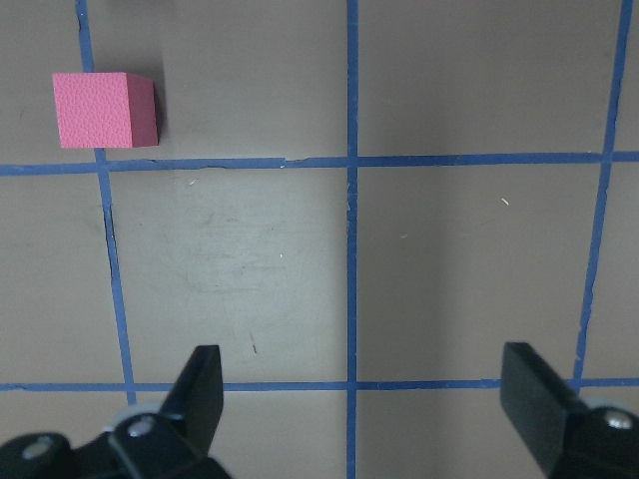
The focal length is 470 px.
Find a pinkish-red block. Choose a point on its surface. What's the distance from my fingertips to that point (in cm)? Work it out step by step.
Where the fingertips would meet: pixel (361, 351), depth ≈ 15.9 cm
Pinkish-red block: pixel (105, 110), depth ≈ 37.5 cm
Forward = object depth - fingertip depth = 37.5 - 15.9 = 21.6 cm
Right of the fingertips ≈ -19.0 cm
Down from the fingertips ≈ -14.2 cm
Total distance = √(forward² + right² + down²) = √(21.6² + (-19.0)² + (-14.2)²) = 32.1 cm
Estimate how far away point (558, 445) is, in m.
0.11
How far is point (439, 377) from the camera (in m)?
0.50
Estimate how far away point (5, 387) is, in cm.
50.6
